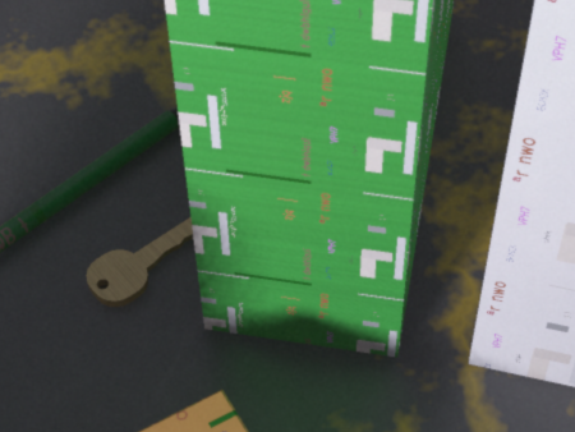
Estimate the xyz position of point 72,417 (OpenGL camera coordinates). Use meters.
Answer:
(-0.066, -0.062, -0.443)

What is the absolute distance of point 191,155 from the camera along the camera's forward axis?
385 millimetres

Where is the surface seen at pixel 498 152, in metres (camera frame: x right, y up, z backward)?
(0.073, 0.022, -0.500)

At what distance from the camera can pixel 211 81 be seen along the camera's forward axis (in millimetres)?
359

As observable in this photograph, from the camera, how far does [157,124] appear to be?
0.50 m

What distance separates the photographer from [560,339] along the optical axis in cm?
42.6

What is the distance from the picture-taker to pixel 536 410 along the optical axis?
44.2 centimetres

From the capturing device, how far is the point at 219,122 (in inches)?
14.62

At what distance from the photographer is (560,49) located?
328 mm

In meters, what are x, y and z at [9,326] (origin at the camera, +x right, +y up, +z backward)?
(-0.089, -0.035, -0.462)

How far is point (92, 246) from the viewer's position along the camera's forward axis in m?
0.48

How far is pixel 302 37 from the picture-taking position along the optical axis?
340 mm
